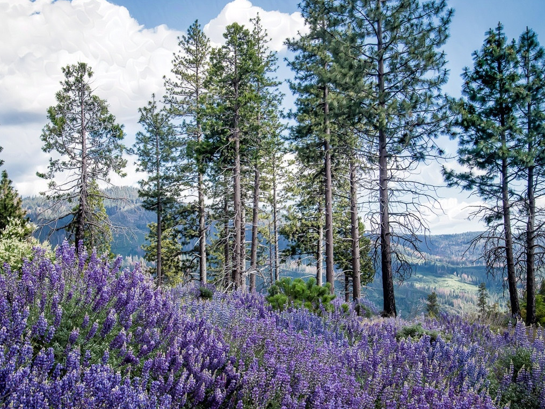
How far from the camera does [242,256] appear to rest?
2086 cm

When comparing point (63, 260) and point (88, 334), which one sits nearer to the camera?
point (88, 334)

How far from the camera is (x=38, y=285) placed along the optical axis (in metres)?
4.06

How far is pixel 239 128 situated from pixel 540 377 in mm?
15955

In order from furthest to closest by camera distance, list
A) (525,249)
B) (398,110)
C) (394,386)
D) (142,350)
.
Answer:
(525,249) → (398,110) → (394,386) → (142,350)

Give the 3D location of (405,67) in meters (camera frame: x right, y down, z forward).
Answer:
(4.85, -4.98, 14.49)

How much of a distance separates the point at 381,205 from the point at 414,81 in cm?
461

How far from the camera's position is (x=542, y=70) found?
677 inches

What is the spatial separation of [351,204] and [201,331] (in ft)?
58.8

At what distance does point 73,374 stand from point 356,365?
3297 millimetres

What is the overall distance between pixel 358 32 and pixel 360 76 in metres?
1.73

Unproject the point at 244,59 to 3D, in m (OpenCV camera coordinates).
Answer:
(-1.39, -7.16, 19.35)

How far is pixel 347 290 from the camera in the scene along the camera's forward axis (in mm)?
34018

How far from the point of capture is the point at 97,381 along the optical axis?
8.45 ft

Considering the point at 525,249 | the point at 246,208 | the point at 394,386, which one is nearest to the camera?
the point at 394,386

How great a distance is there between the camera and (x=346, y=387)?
3.94m

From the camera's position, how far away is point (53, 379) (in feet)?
10.3

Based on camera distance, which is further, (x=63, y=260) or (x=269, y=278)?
(x=269, y=278)

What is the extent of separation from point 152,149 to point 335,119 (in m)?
18.8

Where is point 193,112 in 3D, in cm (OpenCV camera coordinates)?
(-507, -591, 2492)

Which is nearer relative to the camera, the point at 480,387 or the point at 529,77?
the point at 480,387

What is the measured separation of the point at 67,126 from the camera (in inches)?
881

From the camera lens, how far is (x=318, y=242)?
87.3 feet
